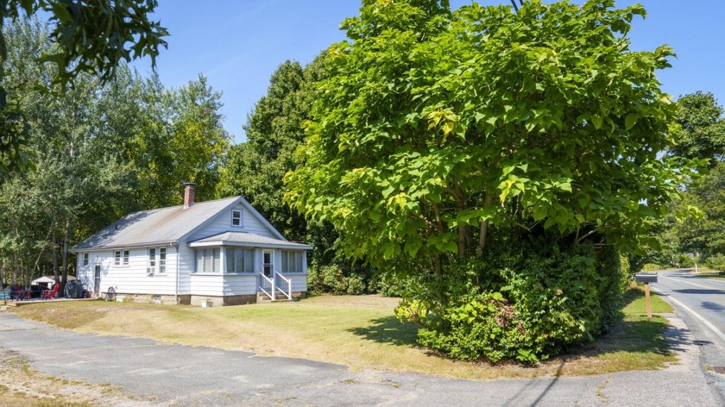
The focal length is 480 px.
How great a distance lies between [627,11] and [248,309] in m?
17.5

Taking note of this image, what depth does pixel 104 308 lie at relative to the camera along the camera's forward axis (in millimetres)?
21641

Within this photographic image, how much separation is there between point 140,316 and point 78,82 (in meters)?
23.0

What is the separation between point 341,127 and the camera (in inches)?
404

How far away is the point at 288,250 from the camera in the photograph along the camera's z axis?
1117 inches

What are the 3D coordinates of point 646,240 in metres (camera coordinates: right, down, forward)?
(5.66, 0.73, 9.52)

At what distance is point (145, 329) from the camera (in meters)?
16.0

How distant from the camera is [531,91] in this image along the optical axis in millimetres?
7730

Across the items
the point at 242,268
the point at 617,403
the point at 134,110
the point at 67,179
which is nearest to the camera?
the point at 617,403

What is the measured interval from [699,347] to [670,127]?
470 centimetres

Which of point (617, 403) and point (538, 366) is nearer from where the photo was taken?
point (617, 403)

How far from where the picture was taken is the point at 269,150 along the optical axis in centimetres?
3466

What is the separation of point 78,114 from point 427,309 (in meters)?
35.1

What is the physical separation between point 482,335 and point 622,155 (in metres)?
4.31

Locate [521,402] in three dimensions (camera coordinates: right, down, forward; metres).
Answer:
(2.26, 2.82, 6.76)

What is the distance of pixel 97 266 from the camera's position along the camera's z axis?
3105 cm

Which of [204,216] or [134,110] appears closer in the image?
[204,216]

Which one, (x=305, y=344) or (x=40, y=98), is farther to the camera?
(x=40, y=98)

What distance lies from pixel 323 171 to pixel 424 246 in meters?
2.76

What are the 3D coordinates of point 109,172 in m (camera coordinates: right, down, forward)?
(-17.99, -2.24, 33.88)

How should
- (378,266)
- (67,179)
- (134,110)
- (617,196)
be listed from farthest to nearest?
(134,110), (67,179), (378,266), (617,196)

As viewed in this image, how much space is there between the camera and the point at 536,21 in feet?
27.8

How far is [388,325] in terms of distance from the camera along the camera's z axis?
14648mm
